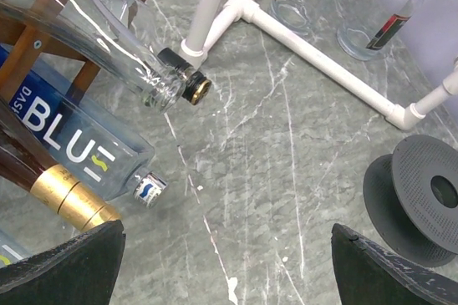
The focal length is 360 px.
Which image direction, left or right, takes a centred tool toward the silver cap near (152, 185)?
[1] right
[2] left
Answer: 2
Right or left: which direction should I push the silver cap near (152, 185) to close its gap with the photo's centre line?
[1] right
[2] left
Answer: 1
